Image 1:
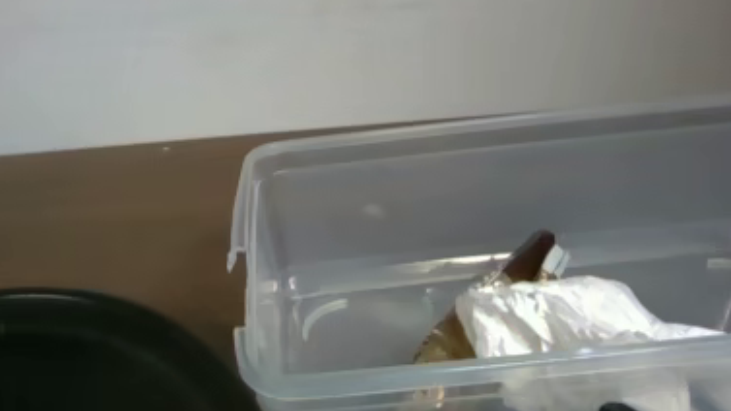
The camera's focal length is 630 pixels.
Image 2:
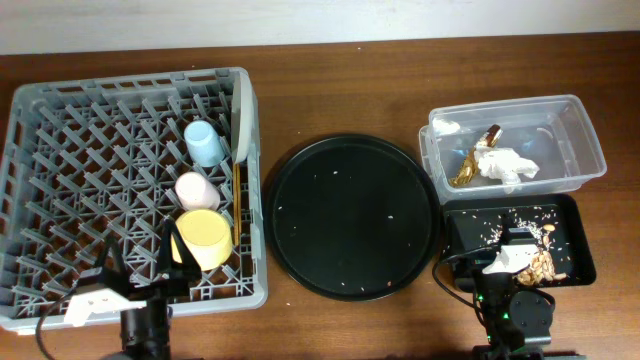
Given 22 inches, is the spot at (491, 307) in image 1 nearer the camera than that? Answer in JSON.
{"answer": true}
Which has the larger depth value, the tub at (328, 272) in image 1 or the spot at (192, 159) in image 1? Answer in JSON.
{"answer": "spot at (192, 159) in image 1"}
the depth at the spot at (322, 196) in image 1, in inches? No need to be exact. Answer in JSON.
{"answer_in": 14}
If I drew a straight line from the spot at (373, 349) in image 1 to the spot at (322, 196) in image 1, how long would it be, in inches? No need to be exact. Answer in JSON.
{"answer_in": 4}
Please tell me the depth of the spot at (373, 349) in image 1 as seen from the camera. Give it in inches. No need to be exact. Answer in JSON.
{"answer_in": 14}
